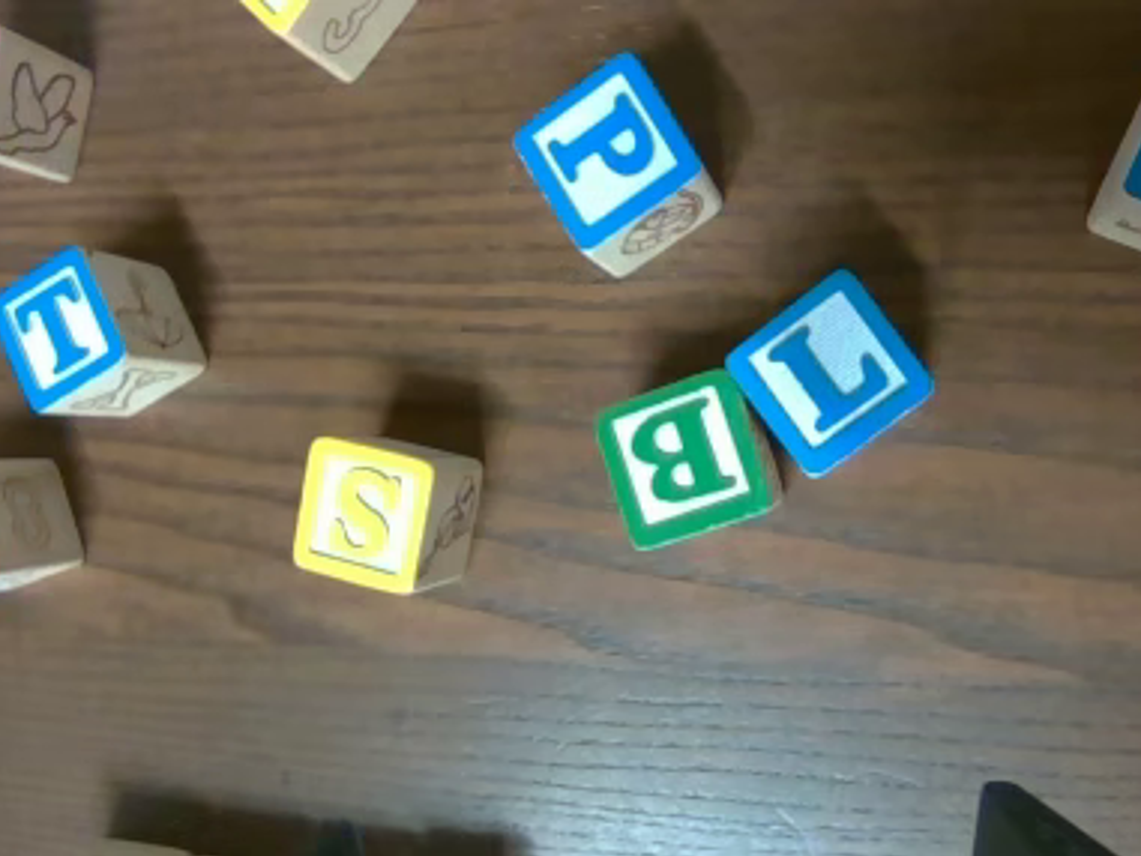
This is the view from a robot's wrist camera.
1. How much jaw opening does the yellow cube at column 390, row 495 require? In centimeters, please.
Around 3.8 centimeters, I'd say.
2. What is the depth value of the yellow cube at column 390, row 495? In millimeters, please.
Roughly 211 millimeters from the viewpoint.
